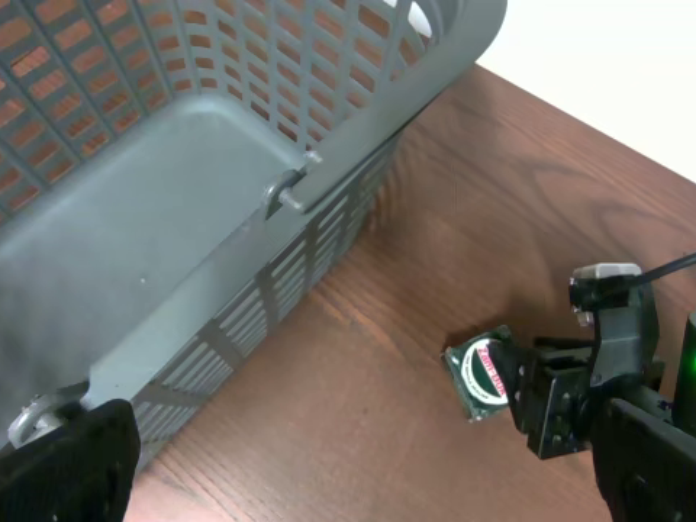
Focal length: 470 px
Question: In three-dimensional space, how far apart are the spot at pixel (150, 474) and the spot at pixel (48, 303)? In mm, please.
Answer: 172

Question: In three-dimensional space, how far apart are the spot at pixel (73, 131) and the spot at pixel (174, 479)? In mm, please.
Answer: 315

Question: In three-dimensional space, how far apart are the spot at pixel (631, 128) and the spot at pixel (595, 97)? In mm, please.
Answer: 53

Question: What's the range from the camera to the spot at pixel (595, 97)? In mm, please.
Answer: 504

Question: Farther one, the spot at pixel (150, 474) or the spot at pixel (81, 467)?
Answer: spot at pixel (150, 474)

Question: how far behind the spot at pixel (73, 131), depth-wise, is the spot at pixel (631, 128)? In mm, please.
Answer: 77

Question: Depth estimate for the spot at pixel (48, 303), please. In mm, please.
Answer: 413

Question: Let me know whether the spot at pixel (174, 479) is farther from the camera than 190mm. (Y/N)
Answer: Y

